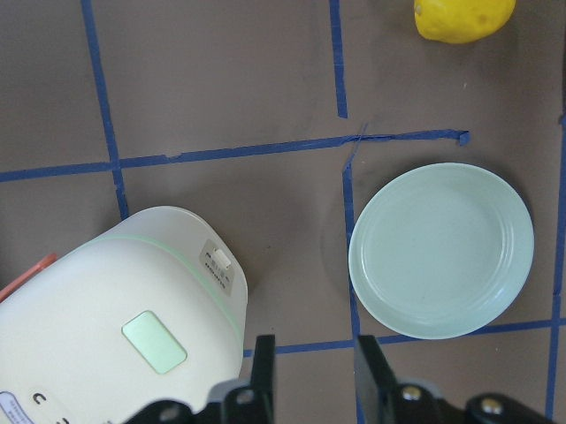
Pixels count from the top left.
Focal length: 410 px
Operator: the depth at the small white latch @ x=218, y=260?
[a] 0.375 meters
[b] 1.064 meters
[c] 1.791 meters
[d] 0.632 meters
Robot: [a]
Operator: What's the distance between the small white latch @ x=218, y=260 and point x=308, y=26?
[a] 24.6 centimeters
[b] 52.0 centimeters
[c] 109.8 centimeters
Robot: [a]
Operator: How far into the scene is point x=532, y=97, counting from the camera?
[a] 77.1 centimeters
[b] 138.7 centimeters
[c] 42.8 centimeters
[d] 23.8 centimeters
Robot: [c]
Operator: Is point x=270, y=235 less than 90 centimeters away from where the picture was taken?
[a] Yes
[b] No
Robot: [a]
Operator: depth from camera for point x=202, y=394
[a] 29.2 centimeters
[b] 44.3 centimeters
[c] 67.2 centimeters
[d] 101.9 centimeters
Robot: [a]
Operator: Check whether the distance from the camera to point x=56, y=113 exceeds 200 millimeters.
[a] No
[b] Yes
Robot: [b]
